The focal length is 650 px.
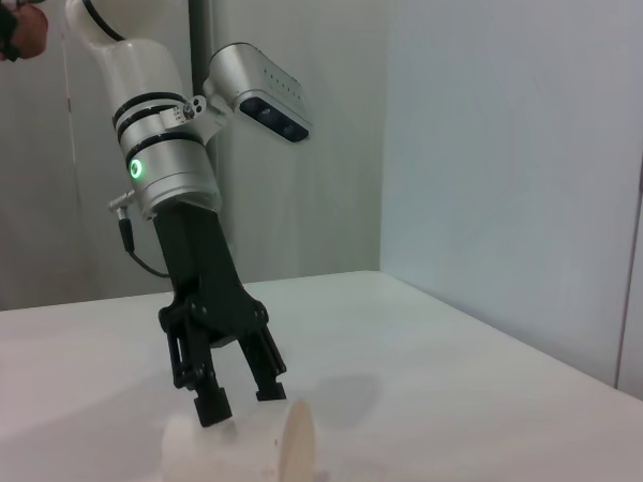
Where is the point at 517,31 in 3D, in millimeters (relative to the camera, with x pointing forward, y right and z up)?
(686, 206, 221)

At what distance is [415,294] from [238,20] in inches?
49.02

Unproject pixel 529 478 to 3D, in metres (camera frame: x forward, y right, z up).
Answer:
(0.459, 0.146, -0.167)

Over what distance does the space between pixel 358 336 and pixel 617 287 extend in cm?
26.4

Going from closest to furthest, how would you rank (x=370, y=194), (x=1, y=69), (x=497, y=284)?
(x=497, y=284) < (x=370, y=194) < (x=1, y=69)

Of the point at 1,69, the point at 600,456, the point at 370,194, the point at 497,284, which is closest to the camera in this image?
the point at 600,456

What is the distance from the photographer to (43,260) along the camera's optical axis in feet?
6.480

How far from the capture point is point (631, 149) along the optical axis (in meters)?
0.580

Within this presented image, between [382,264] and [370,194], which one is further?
[370,194]

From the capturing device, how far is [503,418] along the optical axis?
54.3cm

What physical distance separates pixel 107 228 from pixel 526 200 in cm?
159.5

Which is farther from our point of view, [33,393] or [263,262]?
[263,262]

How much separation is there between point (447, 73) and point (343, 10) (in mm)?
635

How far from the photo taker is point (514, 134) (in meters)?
0.702

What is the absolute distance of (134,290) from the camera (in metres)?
2.098

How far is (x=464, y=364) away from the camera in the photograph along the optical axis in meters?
0.648

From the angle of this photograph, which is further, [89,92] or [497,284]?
[89,92]

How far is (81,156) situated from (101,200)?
0.142 m

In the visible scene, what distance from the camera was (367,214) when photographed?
1350 mm

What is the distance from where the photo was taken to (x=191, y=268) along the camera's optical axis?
1.334ft

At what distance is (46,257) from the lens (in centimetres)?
197.7

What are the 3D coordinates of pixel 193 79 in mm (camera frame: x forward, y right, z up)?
(2093, -411, 518)

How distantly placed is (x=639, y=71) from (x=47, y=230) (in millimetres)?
1778
